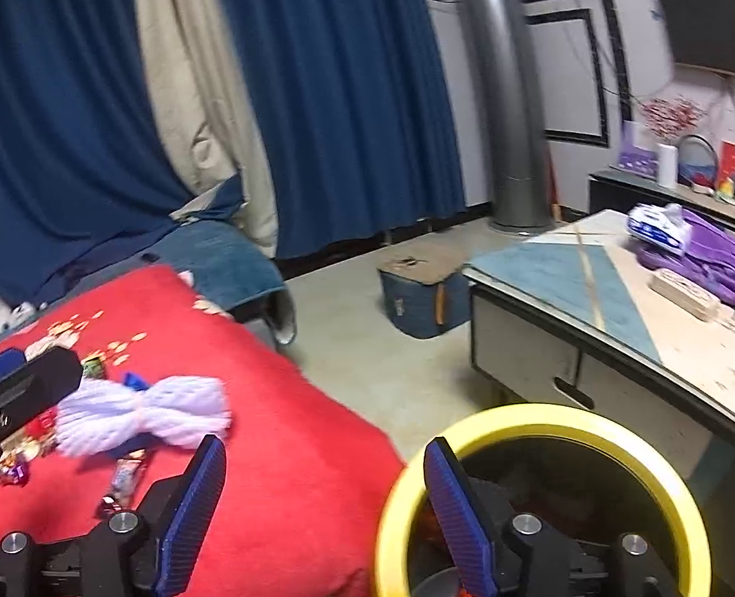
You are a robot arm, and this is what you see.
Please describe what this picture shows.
The picture shows an open robotic gripper in a room, with a red-covered surface holding wrapped sweets and a white bundle of cord on the left, a yellow-rimmed container at the lower right, a table behind it, and blue curtains in the background.
pixel (22, 224) vs pixel (150, 344), which is further away
pixel (22, 224)
Give me the direct distance from the bin at pixel (548, 419) to pixel (393, 586). Use centimeters. Roughly is fine.
Looks like 19 cm.
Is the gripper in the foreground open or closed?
The gripper is open.
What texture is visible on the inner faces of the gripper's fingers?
The inner faces of the fingers have a fine, ridged texture.
Checking: how far is pixel (145, 136) from my camera right now, in centimeters? Roughly is fine.
Looks like 145 cm.
Camera-to-bin at pixel (548, 419) range, in centimeters? Roughly is fine.
About 30 cm from the camera.
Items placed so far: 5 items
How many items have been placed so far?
Five items have been placed so far.
